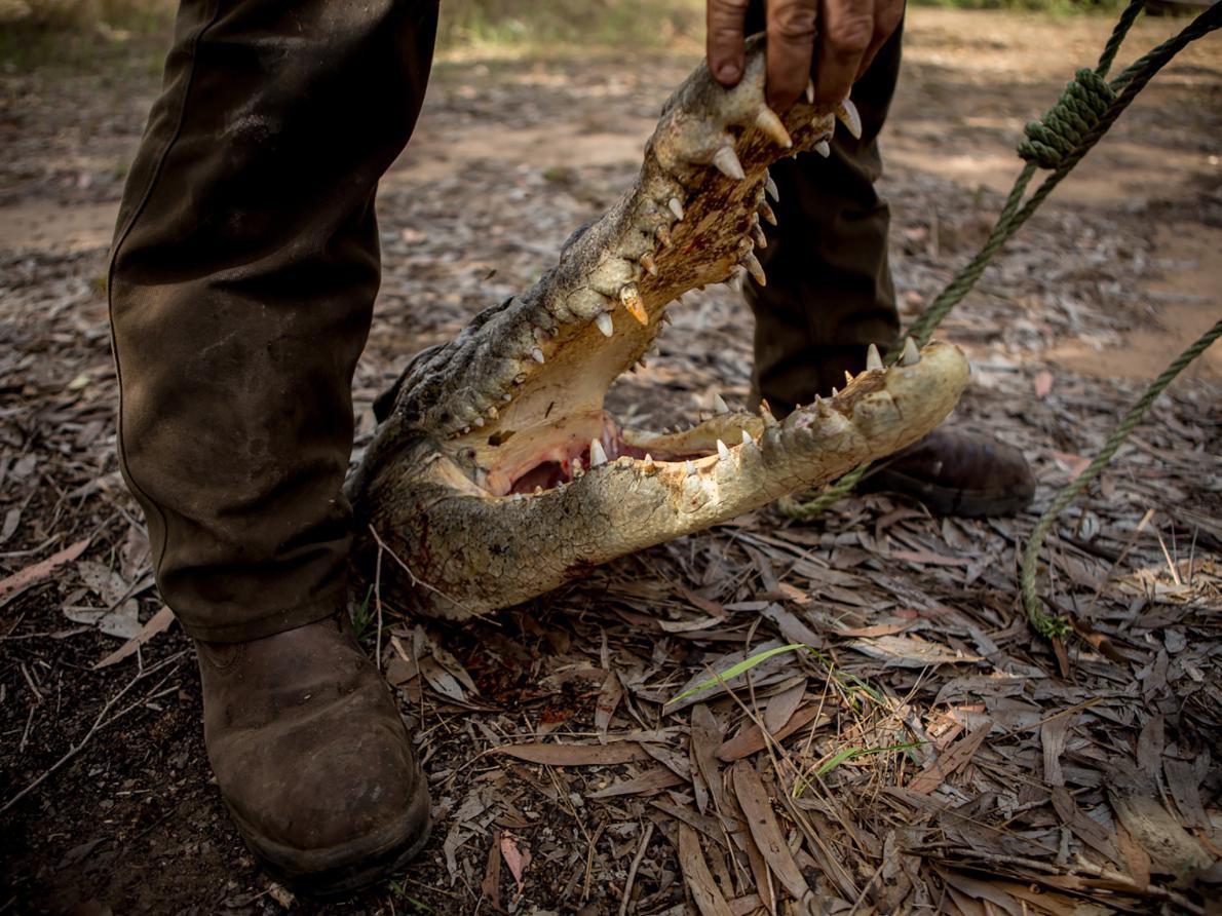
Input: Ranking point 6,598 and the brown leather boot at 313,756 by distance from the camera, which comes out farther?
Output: point 6,598
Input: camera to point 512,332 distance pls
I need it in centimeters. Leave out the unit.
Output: 61.1
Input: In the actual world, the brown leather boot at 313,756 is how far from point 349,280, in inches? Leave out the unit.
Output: 10.2
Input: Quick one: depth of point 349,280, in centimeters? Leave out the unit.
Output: 57.8
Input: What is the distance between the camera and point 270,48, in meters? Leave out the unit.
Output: 0.509
